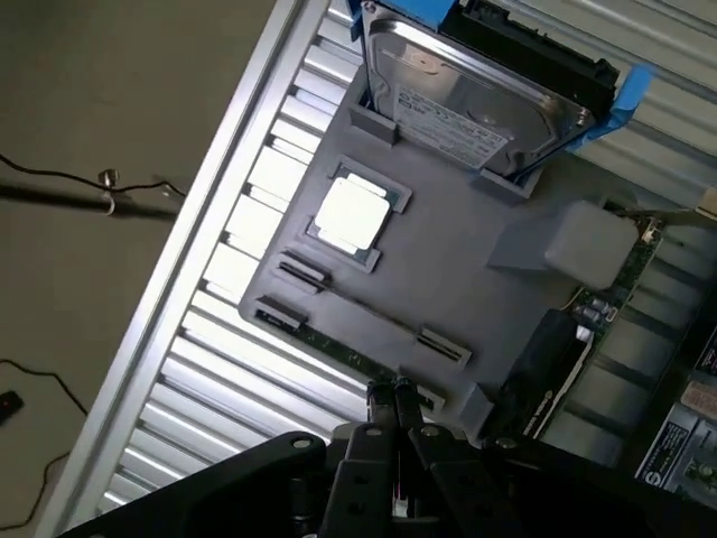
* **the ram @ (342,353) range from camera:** 30.0 cm.
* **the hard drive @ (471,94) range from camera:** 18.3 cm.
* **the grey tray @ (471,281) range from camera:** 30.6 cm.
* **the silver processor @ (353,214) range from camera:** 29.7 cm.
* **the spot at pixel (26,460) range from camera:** 130.1 cm.
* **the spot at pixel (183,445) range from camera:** 34.0 cm.
